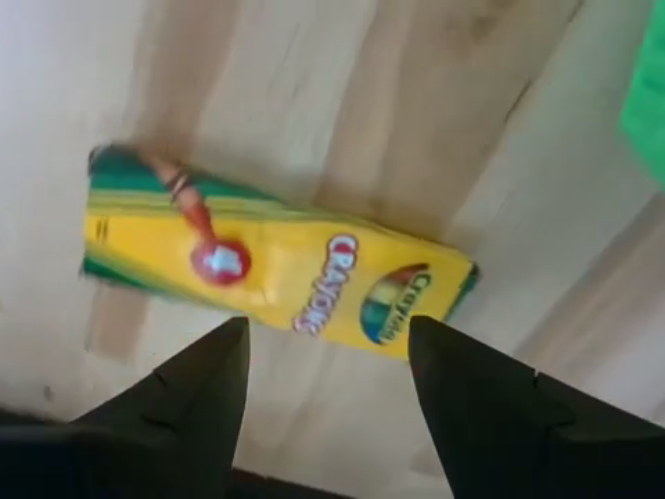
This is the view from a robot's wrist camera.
- sideways move to the yellow crayon box at <197, 240>: Left 3 cm.
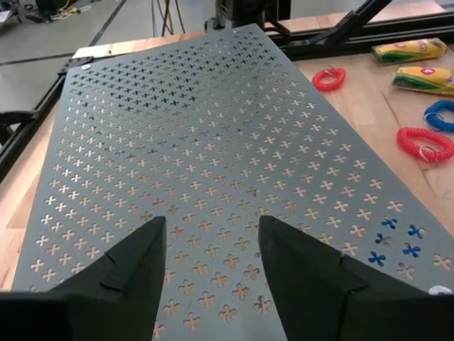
- sideways move to the yellow crayon box at <426, 80>: Right 30 cm.
